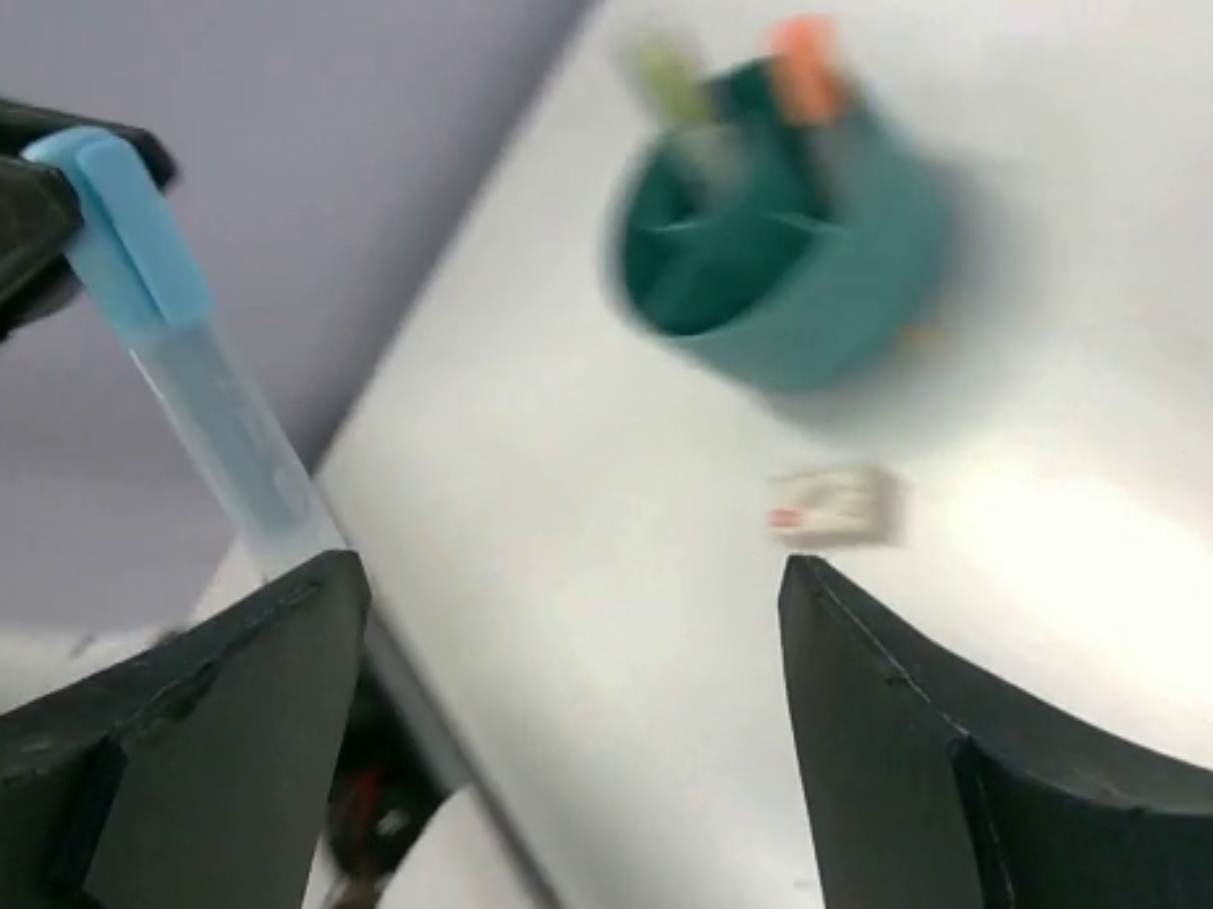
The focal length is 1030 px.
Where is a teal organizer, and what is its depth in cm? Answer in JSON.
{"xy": [784, 297], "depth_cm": 43.2}
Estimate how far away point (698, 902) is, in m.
0.472
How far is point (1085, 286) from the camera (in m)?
0.439
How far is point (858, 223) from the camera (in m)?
0.427
